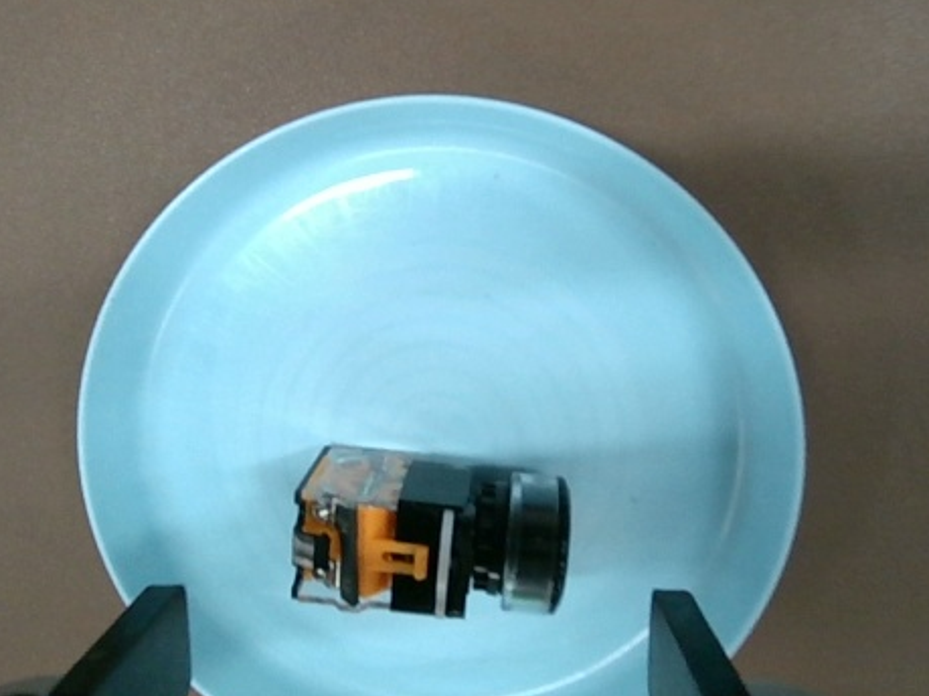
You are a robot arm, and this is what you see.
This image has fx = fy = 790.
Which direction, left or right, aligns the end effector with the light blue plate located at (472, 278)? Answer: right
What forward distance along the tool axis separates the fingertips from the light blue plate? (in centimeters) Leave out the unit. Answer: 4.8
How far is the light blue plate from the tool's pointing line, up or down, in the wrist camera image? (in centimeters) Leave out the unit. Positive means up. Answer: +7.3
